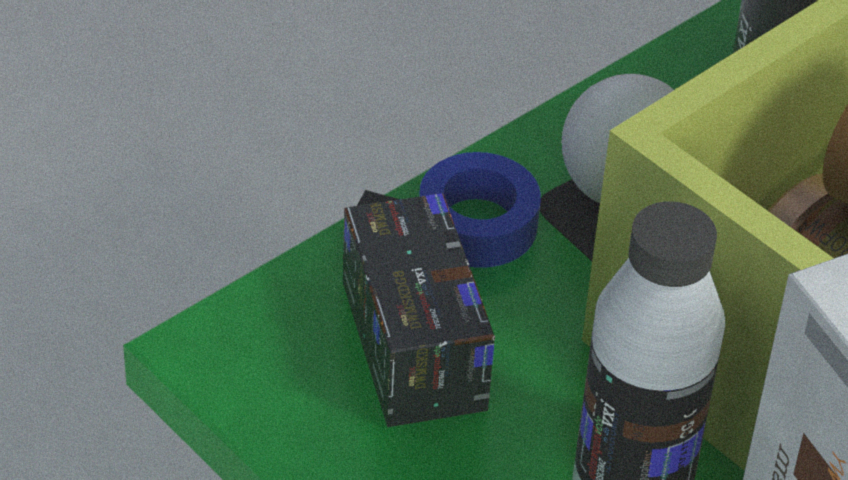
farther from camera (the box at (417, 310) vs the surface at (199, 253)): the surface at (199, 253)
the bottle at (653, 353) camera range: 821 mm
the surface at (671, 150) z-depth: 872 mm
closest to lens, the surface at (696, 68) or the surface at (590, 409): the surface at (590, 409)
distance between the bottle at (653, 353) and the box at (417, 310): 123 mm
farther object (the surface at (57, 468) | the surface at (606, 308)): the surface at (57, 468)
